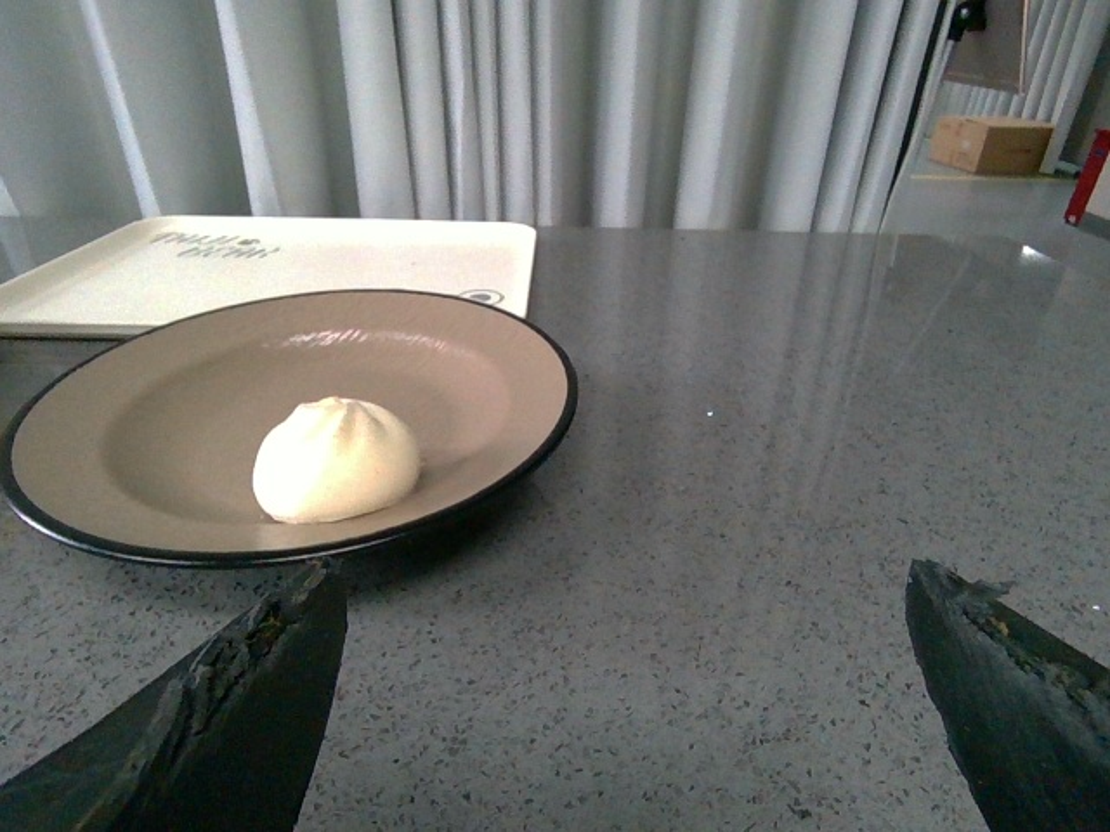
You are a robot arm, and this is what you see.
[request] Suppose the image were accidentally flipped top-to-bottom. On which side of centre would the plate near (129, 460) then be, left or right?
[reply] Left
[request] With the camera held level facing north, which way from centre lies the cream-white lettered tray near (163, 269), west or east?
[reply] West
